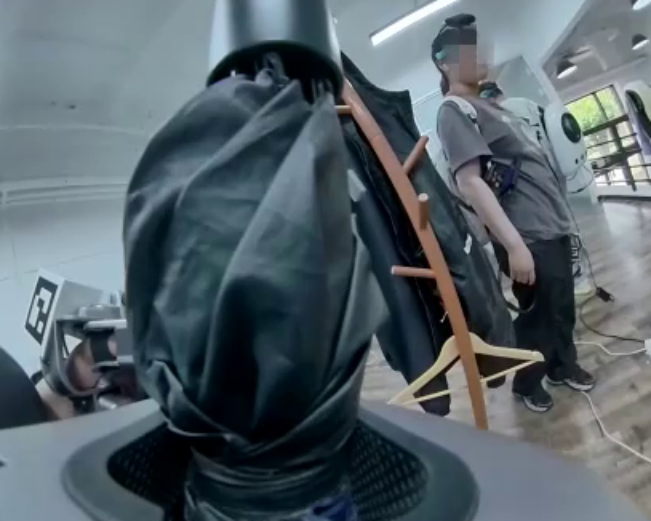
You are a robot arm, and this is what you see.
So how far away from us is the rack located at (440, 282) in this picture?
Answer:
50.6 centimeters.
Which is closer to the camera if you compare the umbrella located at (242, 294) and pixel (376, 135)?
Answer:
The umbrella located at (242, 294) is nearer the lens.
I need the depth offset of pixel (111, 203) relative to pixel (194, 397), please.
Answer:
The gap is 243.0 centimeters.
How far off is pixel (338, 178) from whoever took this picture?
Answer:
Maybe 8.3 centimeters.
